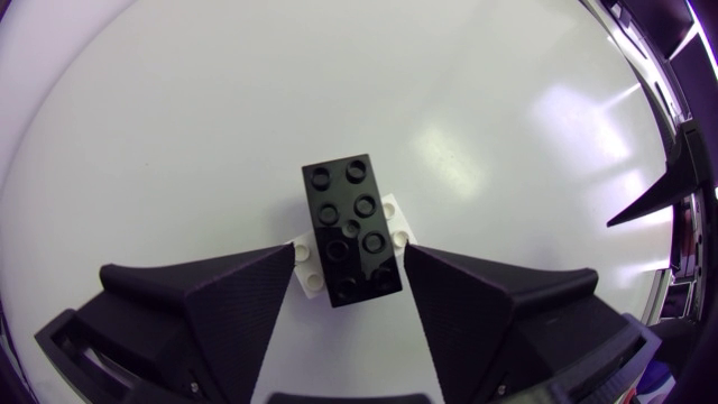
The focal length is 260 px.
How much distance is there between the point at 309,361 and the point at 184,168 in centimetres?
14.8

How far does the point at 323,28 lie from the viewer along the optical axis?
7.34 inches

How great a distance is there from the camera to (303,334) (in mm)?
128

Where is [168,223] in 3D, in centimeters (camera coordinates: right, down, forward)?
(-11.9, 2.8, 13.9)

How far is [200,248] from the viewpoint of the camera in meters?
0.14

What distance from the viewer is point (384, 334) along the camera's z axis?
130mm

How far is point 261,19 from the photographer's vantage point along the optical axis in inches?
7.40

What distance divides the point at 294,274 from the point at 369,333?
0.186ft

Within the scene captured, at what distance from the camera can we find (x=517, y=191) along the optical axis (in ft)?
0.52

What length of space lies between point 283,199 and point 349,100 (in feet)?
0.26

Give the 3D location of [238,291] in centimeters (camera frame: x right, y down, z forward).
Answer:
(-3.4, 3.4, 6.9)

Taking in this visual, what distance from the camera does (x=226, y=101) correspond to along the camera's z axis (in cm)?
16.4

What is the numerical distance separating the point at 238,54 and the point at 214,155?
89 millimetres

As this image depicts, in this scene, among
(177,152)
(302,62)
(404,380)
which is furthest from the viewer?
(302,62)

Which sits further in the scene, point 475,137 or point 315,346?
point 475,137

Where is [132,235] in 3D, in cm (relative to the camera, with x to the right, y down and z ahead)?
(-15.6, 3.8, 13.4)

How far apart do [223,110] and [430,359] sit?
21.8 cm

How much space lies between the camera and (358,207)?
12.2 cm

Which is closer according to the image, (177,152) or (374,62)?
(177,152)

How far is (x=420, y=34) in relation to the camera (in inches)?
7.53

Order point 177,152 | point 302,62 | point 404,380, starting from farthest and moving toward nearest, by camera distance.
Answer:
point 302,62
point 177,152
point 404,380

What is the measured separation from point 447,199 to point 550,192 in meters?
0.10

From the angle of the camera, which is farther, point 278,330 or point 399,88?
point 399,88
